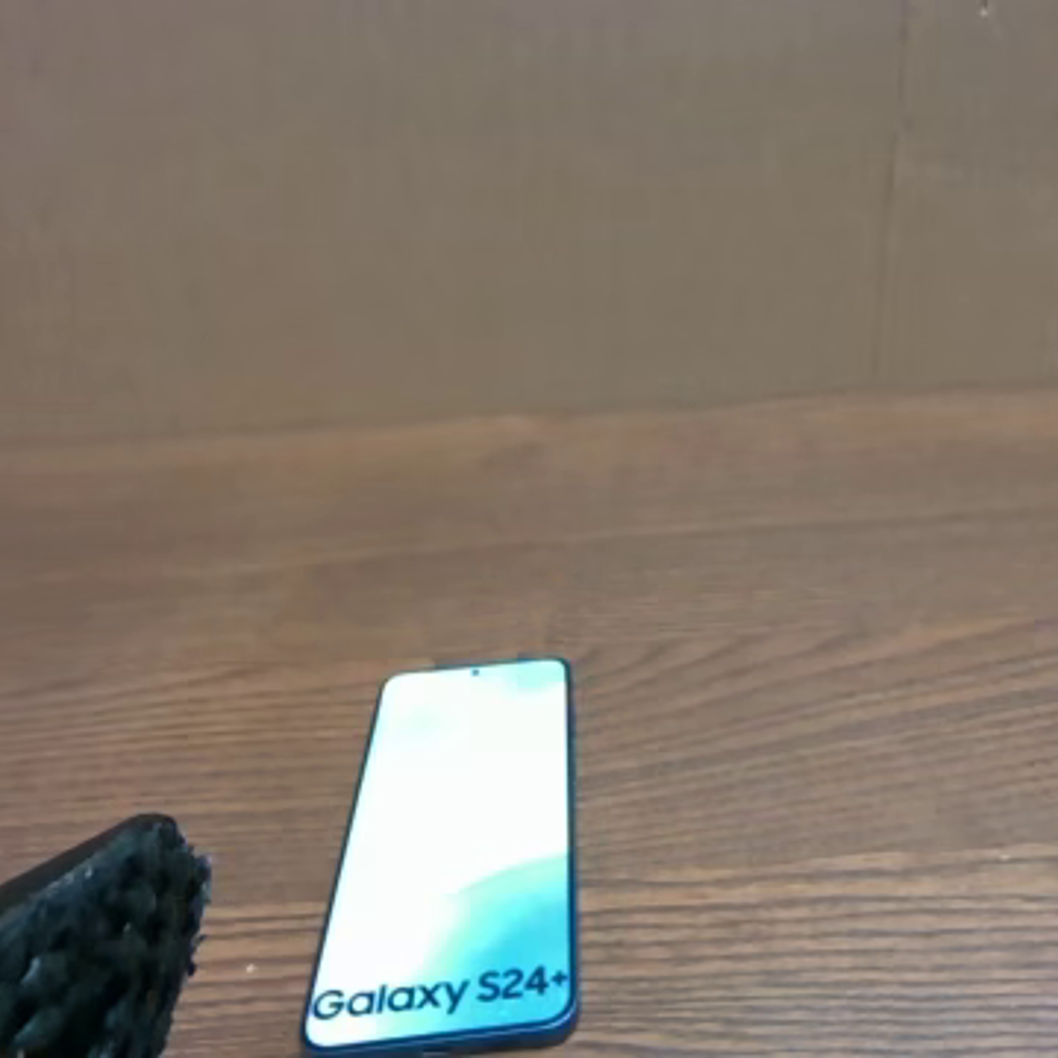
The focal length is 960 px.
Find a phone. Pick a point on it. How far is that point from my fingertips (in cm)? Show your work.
Where the fingertips would meet: pixel (651, 869), depth ~ 9.5 cm
Phone: pixel (445, 971), depth ~ 26.8 cm
Forward = object depth - fingertip depth = 26.8 - 9.5 = 17.3 cm
Right of the fingertips ~ -6.0 cm
Down from the fingertips ~ 9.0 cm
Total distance = sqrt(forward**2 + right**2 + down**2) = sqrt(17.3**2 + (-6.0)**2 + 9.0**2) = 20.4 cm
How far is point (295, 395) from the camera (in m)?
0.615
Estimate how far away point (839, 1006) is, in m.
0.262
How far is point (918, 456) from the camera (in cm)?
54.5
